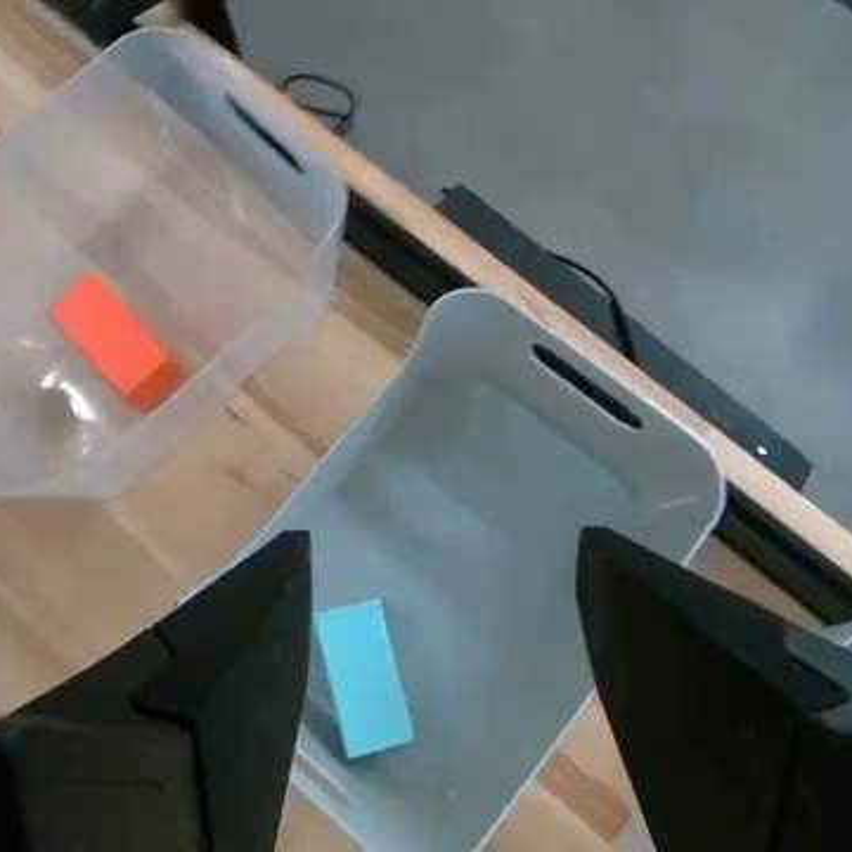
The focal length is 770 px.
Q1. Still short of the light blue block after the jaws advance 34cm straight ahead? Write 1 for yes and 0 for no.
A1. 0

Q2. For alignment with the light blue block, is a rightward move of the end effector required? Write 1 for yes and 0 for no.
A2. 0

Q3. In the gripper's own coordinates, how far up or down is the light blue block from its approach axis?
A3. Down: 15.7cm.

